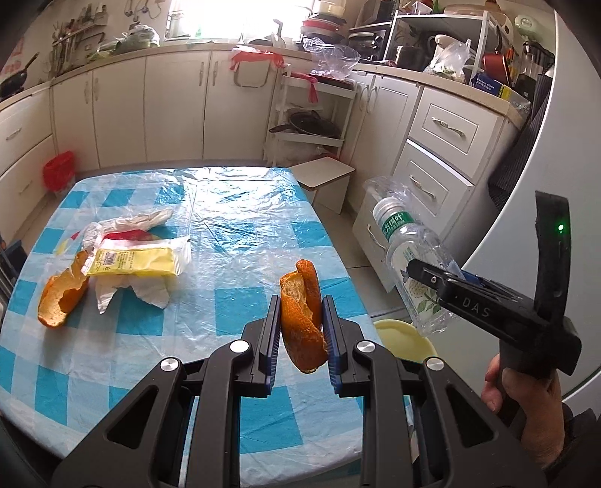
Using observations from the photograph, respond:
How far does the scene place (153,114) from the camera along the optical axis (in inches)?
37.11

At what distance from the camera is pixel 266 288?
248 millimetres

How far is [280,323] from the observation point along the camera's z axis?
105 mm

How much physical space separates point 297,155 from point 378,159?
443 mm

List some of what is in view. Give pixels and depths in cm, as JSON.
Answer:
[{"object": "pale yellow bin", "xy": [404, 336], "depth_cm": 45.5}, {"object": "yellow wrapper", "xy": [139, 257], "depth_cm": 21.4}, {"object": "table", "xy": [240, 210], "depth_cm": 34.5}]

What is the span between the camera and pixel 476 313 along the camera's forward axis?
0.11 meters

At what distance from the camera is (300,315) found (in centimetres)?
10.5

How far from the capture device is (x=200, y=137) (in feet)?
3.72

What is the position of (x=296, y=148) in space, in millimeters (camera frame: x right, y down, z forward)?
(-14, -493, 1124)

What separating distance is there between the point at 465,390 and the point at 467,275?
182 millimetres

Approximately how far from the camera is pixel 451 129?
0.51m

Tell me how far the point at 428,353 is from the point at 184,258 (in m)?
0.50

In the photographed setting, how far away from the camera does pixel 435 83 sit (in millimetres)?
510

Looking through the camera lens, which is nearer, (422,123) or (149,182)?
(149,182)

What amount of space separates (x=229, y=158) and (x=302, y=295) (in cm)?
134.5

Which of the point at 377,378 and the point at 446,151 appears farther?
the point at 446,151

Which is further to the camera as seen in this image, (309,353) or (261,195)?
(261,195)

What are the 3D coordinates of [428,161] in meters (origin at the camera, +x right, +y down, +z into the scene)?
(0.417, -0.266, 0.627)
